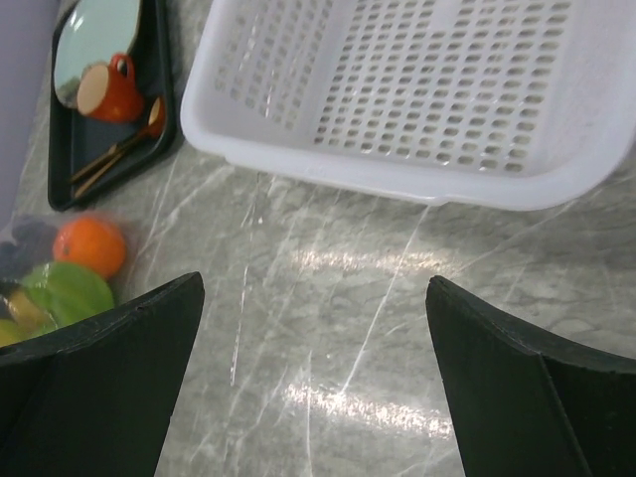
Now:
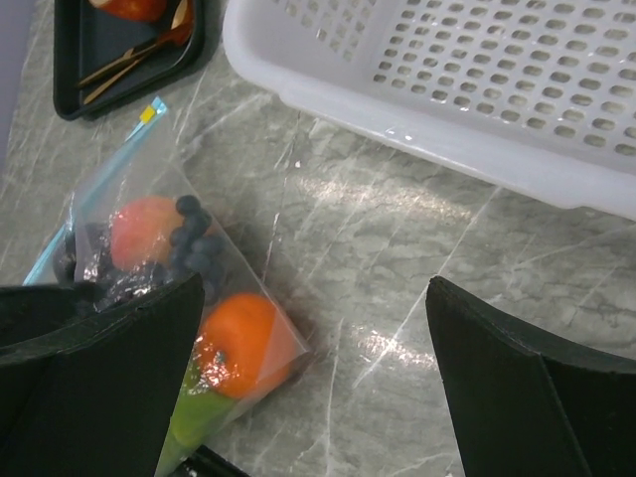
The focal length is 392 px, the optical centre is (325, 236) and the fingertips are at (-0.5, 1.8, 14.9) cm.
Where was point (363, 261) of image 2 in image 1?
[323, 295]
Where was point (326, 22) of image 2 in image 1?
[267, 101]
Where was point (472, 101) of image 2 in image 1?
[392, 147]
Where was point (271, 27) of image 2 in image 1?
[220, 109]
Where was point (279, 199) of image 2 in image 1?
[247, 252]
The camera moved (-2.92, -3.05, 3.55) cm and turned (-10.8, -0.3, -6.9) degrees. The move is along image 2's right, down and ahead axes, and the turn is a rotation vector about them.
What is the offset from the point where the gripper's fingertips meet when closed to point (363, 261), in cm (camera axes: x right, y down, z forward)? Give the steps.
Same point in image 1: (323, 295)
Lens distortion: small
Corrected for the turn = (323, 295) rotated by (10.8, 0.3, 6.9) degrees = (322, 220)
Shift in x = 322 − 363 = -41 px
Pixels from centre = 322 − 325 = -3 px
Depth = (focal length × move right − pixels from centre × move ahead) / shift = (392 × (-2.92) − (-3) × 3.55) / (-41) = (-1144.64 − (-10.65)) / (-41) = -1133.99 / (-41) = 27.7 cm
Right of the camera = (x − centre x) × depth / focal length = (363 − 325) × 27.7 / 392 = 2.7 cm
Down from the camera = (y − centre y) × depth / focal length = (261 − 236) × 27.7 / 392 = 1.8 cm
Offset = (right, down, depth) − fingertips = (2.7, 1.8, 27.7) − (-0.5, 1.8, 14.9) = (3.2, 0.0, 12.8) cm
Would closing now pinch that exact spot? no
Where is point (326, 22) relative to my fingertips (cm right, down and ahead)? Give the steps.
Same point in image 1: (267, 101)
Lens distortion: small
Corrected for the turn = (267, 101) rotated by (10.8, 0.3, 6.9) degrees = (287, 5)
Shift in x = 287 − 326 = -39 px
Pixels from centre = 287 − 325 = -38 px
Depth = (focal length × move right − pixels from centre × move ahead) / shift = (392 × (-2.92) − (-38) × 3.55) / (-39) = (-1144.64 − (-134.9)) / (-39) = -1009.74 / (-39) = 25.9 cm
Right of the camera = (x − centre x) × depth / focal length = (326 − 325) × 25.9 / 392 = 0.1 cm
Down from the camera = (y − centre y) × depth / focal length = (22 − 236) × 25.9 / 392 = -14.1 cm
Offset = (right, down, depth) − fingertips = (0.1, -14.1, 25.9) − (-0.5, 1.8, 14.9) = (0.6, -15.9, 11.0) cm
Would closing now pinch that exact spot? no
